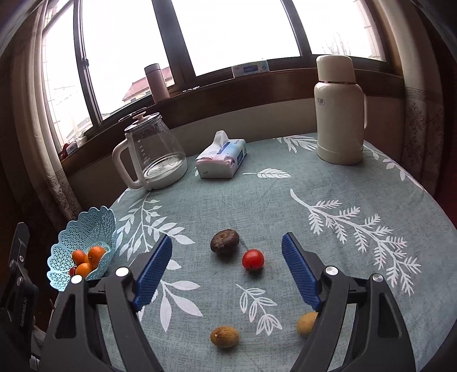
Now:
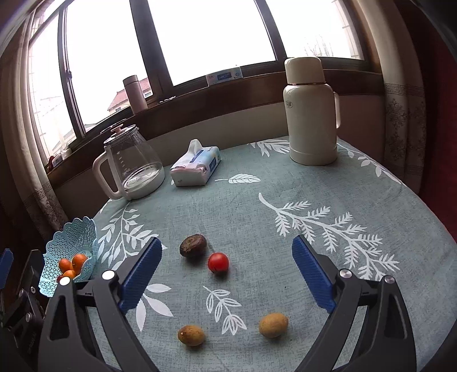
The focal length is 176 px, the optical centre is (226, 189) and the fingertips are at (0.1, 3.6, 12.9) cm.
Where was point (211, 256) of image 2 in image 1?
[246, 253]
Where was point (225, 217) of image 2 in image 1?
[256, 212]
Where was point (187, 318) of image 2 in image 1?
[218, 318]
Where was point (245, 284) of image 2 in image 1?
[281, 282]
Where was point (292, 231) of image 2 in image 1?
[326, 230]
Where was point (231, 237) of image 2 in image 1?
[264, 233]
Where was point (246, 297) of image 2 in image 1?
[282, 296]
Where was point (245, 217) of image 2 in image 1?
[278, 213]
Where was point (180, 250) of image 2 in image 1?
[210, 246]
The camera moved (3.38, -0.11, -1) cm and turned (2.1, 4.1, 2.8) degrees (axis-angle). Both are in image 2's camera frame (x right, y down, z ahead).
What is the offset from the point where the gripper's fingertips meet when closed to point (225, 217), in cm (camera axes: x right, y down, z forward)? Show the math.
In image 1: (256, 212)
Lens distortion: small
Without the rotation = (256, 212) rotated by (-2.1, -4.1, -2.8) degrees = (245, 217)
Parallax in x = 245 - 225 = 20 px
Pixels from centre = 245 - 226 = 19 px
Depth = (focal length × move right - pixels from centre × move ahead) / parallax = (176 × 3.38 - 19 × (-1)) / 20 = (594.88 - (-19)) / 20 = 613.88 / 20 = 30.7 cm
Right of the camera = (x - centre x) × depth / focal length = (225 - 226) × 30.7 / 176 = -0.2 cm
Down from the camera = (y - centre y) × depth / focal length = (217 - 189) × 30.7 / 176 = 4.9 cm
Offset = (right, down, depth) - fingertips = (-0.2, 4.9, 30.7) - (0.1, 3.6, 12.9) = (-0.3, 1.3, 17.8) cm
Between the fingers? no
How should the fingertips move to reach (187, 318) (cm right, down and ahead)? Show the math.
In image 1: (218, 318)
Lens distortion: too large to triangulate
Estimated depth ≈ 16.4 cm
Right of the camera ≈ -4.7 cm
Down from the camera ≈ 15.3 cm
Offset = (right, down, depth) - fingertips = (-4.7, 15.3, 16.4) - (0.1, 3.6, 12.9) = (-4.8, 11.7, 3.5) cm
Between the fingers? no
